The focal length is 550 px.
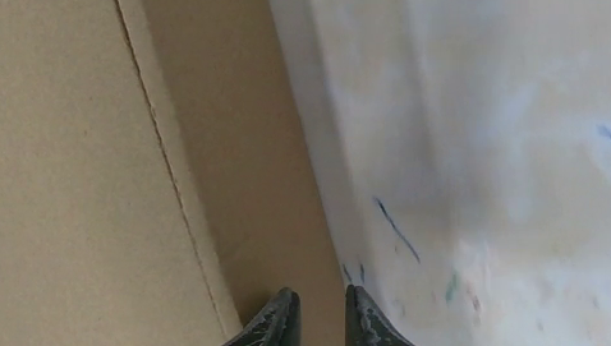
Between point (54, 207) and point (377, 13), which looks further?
point (377, 13)

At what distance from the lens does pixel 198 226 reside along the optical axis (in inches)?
4.78

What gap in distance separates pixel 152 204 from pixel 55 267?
0.126 ft

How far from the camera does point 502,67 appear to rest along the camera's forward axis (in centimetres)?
14.9

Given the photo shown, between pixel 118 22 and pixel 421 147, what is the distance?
0.297 ft

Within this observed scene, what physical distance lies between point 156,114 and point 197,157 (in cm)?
1.3

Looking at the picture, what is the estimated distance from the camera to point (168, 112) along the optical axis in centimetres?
11.8

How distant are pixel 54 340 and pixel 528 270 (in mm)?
136

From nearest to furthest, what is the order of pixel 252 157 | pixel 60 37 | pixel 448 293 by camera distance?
pixel 60 37, pixel 252 157, pixel 448 293

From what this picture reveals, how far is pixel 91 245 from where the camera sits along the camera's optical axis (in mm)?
131

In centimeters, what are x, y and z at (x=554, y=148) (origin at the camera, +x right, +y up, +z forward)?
(6.8, 0.7, 14.9)

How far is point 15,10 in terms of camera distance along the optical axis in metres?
0.120

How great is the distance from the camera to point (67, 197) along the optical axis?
130mm

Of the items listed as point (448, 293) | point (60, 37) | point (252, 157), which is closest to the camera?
point (60, 37)

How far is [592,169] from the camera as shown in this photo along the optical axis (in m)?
0.146

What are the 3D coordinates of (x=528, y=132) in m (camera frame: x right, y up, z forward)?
(0.061, 0.011, 0.150)

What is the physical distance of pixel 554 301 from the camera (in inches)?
6.31

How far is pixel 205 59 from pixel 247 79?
0.051 feet

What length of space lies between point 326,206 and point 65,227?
0.081 metres

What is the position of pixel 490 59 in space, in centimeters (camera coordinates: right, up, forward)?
(5.0, 3.0, 14.9)

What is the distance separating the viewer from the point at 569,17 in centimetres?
13.9

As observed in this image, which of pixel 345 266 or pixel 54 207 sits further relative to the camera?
pixel 345 266

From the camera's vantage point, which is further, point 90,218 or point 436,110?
point 436,110
